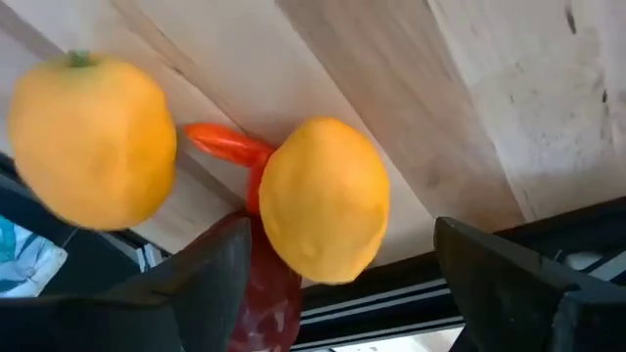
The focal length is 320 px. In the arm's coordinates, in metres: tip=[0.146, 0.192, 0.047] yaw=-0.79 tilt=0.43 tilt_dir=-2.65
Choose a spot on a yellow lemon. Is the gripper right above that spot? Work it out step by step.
Yellow lemon: at (323, 199)
Where the gripper would land: (353, 195)
Offset right in the image ~ -0.011 m
Offset up in the image ~ 0.000 m
Image right, in the arm's axes = (cos(yaw), sin(yaw)) = (cos(-0.79), sin(-0.79)) = (0.704, -0.710)
Image up, in the arm's axes = (-sin(yaw), cos(yaw)) = (0.710, 0.704)
Move = offset right * image right + offset up * image up = -0.011 * (0.704, -0.710) + 0.000 * (0.710, 0.704) = (-0.008, 0.008) m
Target = tip + move = (0.146, 0.192) + (-0.008, 0.008) = (0.138, 0.200) m
Distance to move = sqrt((-0.008)**2 + 0.008**2) = 0.011 m
Lined up (within 0.02 m)? 0.011 < 0.02, so yes
